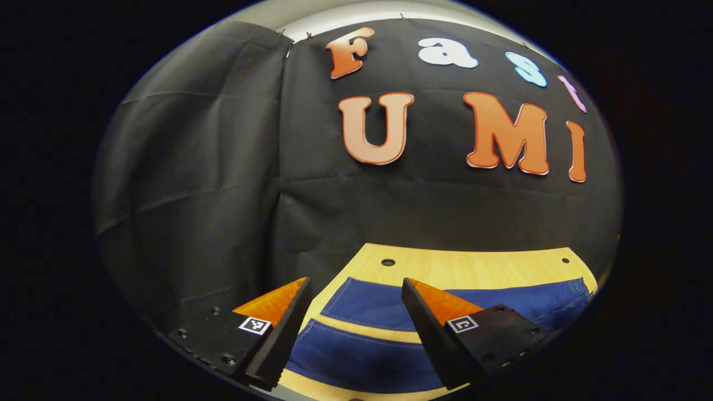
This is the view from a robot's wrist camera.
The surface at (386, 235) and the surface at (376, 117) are 0.51 m apart.
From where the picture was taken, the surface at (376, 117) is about 0.55 m away.
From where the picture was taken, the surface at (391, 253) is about 0.63 m away.
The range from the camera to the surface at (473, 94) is 0.39 m.
